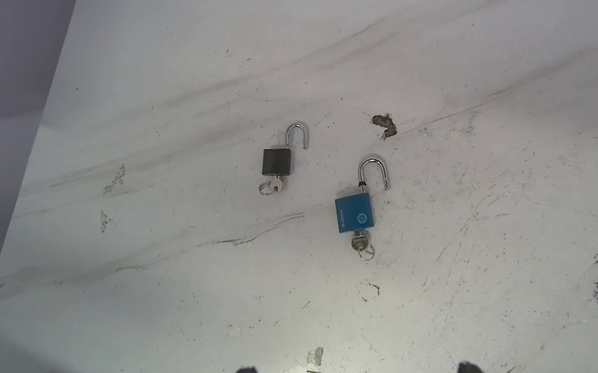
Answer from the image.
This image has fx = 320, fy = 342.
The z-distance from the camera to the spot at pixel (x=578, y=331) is 0.241 m.
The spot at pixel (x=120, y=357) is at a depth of 0.439 m.
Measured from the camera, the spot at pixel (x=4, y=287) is 0.543 m away.
